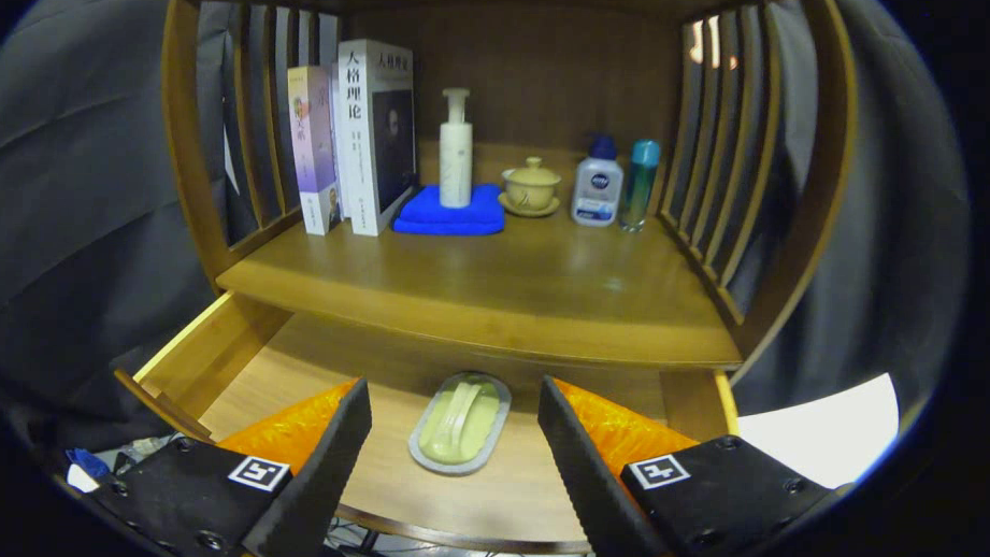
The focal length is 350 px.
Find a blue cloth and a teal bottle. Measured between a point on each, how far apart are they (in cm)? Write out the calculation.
Blue cloth: at (453, 215), depth ≈ 41.7 cm
Teal bottle: at (641, 182), depth ≈ 40.4 cm
Gap across the image ≈ 24.5 cm
Depth gap = 41.7 - 40.4 = 1.3 cm
Distance = √(gap across the image² + depth gap²) = √(24.5² + 1.3²) = 24.5 cm
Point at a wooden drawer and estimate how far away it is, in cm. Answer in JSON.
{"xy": [227, 352], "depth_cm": 31.0}
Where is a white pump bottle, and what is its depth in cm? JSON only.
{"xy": [455, 147], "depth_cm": 43.0}
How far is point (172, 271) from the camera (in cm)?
67.2
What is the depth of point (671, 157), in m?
0.434
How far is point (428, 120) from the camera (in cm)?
51.3
